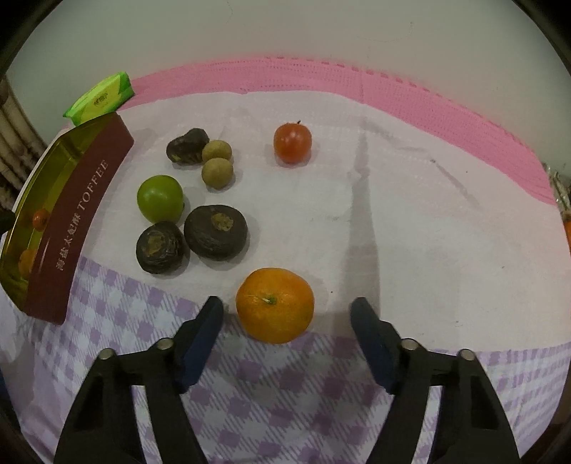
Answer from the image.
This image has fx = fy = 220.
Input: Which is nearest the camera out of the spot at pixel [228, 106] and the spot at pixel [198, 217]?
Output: the spot at pixel [198, 217]
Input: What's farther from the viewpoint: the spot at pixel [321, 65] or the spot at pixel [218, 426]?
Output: the spot at pixel [321, 65]
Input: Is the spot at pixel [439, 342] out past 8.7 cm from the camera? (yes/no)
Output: yes
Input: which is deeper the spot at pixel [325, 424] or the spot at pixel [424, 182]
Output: the spot at pixel [424, 182]
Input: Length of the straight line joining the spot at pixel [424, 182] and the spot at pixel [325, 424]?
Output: around 20.8 cm
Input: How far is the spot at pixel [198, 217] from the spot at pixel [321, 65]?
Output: around 32.5 cm
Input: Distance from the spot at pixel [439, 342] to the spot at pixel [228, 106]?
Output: around 31.0 cm
